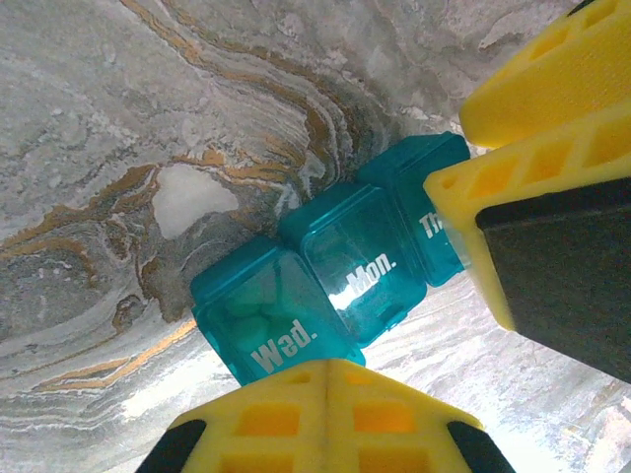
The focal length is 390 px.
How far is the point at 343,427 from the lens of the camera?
0.062 meters

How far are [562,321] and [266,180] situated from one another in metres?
0.079

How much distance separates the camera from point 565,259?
62 mm

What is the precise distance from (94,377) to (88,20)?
8.7cm

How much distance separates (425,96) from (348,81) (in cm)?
2.9

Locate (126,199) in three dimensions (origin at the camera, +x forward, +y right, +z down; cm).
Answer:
(9.5, -4.8, -0.9)

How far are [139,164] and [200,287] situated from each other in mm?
34

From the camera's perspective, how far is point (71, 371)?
9.8 cm

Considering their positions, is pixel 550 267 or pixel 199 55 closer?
pixel 550 267

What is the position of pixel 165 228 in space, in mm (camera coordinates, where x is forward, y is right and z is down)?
(101, -41, -2)

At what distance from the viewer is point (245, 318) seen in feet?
0.296

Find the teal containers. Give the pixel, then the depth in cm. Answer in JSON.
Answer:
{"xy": [335, 266], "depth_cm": 9.8}

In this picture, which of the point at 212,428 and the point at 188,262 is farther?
the point at 188,262

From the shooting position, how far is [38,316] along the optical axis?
0.303ft

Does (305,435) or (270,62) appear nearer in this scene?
(305,435)

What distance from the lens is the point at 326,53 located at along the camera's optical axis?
0.357ft

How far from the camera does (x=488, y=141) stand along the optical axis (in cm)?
12.4

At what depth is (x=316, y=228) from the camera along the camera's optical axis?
0.309 ft
